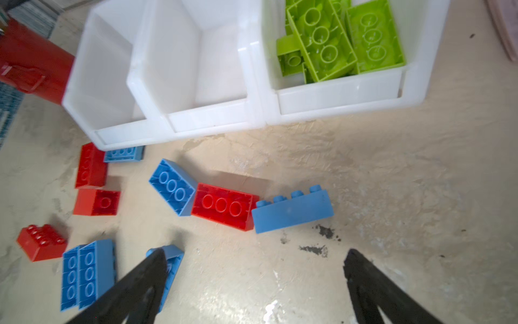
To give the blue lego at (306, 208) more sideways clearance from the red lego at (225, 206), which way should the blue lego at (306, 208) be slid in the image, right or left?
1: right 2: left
1: right
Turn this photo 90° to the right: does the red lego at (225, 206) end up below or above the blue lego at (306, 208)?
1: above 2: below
1: above
